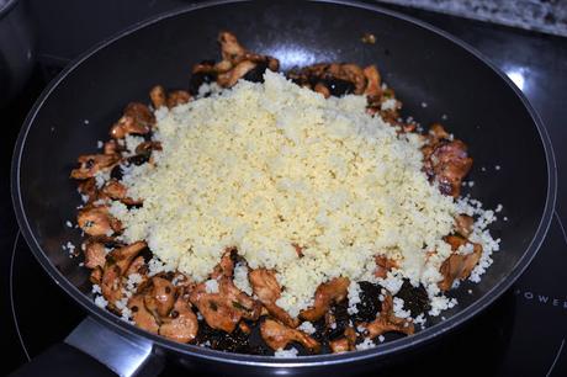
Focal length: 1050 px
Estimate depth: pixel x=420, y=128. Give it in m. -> about 0.62 metres
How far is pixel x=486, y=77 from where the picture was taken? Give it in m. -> about 0.60 metres
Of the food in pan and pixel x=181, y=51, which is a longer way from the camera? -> pixel x=181, y=51
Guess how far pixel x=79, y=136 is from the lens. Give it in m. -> about 0.60 metres
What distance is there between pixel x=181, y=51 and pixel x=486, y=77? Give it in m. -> about 0.18 metres
